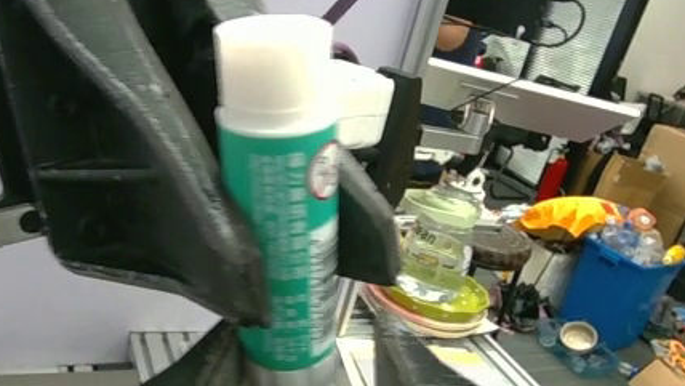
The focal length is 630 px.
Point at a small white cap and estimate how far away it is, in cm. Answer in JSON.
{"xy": [271, 56], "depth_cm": 9.0}
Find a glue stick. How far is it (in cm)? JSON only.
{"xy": [277, 101], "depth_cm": 9.3}
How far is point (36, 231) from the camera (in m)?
0.16
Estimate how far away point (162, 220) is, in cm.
12.8
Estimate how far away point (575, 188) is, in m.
4.08
